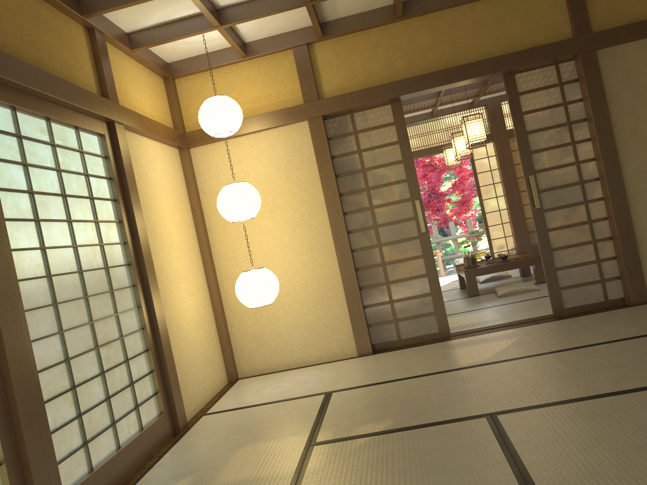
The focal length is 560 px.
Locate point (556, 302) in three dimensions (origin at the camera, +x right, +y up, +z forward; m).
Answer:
(2.11, -0.55, 5.07)

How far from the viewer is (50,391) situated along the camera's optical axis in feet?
9.05

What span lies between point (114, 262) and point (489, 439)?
98.3 inches

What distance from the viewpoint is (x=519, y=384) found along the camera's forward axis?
3390 millimetres

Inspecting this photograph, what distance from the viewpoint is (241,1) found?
4303 mm

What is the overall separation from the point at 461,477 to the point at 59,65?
126 inches

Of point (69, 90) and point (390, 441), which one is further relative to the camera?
point (69, 90)

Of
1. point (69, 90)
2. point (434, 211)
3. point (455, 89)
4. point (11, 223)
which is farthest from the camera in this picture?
point (434, 211)

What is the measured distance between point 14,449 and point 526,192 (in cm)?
936

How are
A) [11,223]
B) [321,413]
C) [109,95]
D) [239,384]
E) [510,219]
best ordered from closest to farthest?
[11,223] < [321,413] < [109,95] < [239,384] < [510,219]

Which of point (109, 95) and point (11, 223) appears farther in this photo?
point (109, 95)

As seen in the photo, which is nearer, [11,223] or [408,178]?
[11,223]

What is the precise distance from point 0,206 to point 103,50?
1794 millimetres

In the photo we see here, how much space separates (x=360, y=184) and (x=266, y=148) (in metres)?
0.94

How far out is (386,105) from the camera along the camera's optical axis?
5204mm

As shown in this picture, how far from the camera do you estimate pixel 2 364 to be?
7.94 ft

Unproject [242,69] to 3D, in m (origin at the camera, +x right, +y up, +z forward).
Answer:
(-0.76, 1.61, 5.23)

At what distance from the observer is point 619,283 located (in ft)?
16.4

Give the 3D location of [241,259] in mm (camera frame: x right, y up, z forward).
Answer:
(-777, -164, 5281)

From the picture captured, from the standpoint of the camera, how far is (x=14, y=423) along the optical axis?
7.94ft

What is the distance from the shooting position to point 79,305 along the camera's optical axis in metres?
3.16

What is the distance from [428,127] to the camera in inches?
405

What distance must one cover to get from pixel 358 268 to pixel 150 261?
6.61ft
